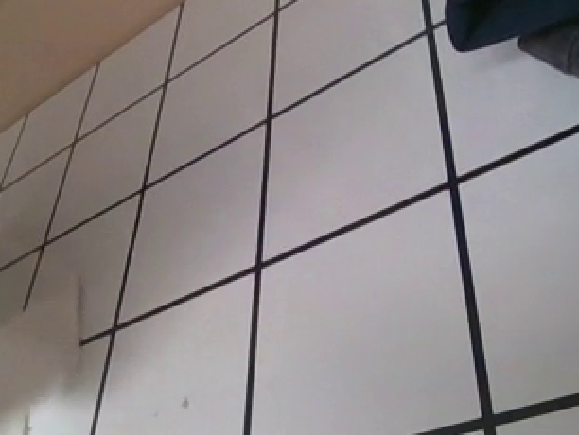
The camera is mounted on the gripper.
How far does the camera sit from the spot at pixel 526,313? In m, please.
About 0.247 m.

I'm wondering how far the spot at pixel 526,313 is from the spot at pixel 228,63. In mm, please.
About 289 mm.

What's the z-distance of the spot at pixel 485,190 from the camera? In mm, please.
About 287 mm.

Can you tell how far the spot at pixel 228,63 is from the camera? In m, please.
About 0.478 m.

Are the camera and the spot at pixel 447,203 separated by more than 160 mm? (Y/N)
Y.

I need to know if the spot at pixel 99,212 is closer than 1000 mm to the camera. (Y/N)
Y.

